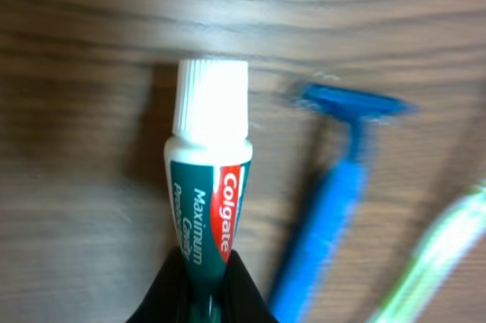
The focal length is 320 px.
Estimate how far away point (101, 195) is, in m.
0.108
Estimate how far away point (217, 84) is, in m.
0.067
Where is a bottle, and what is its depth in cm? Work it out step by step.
Position in the image: (208, 148)
Endpoints: (168, 191), (243, 191)
Size in the image = 243 - 168 = 75 px
Actual size ≈ 1.7 cm
Distance from the camera = focal length · actual size / size in the image = 320 · 1.7 / 75 = 7.3 cm
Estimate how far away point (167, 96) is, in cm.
10.2
